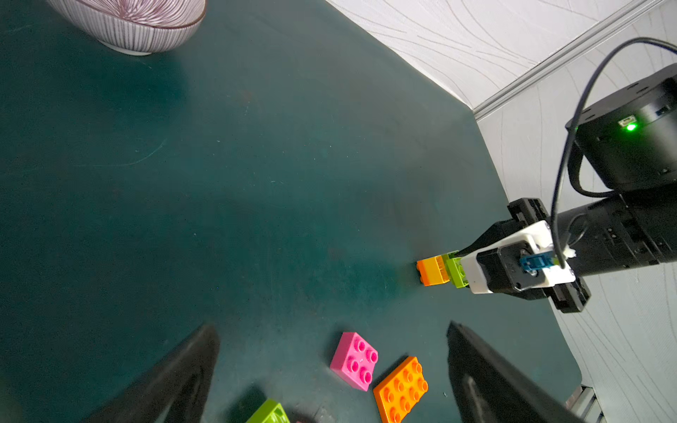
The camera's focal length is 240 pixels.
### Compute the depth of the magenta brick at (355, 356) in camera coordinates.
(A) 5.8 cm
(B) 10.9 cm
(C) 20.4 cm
C

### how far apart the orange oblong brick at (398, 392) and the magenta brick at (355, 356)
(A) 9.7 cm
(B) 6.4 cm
B

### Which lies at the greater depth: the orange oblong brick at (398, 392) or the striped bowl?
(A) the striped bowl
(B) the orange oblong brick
B

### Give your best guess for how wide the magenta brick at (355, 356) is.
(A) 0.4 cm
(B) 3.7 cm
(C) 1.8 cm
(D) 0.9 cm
B

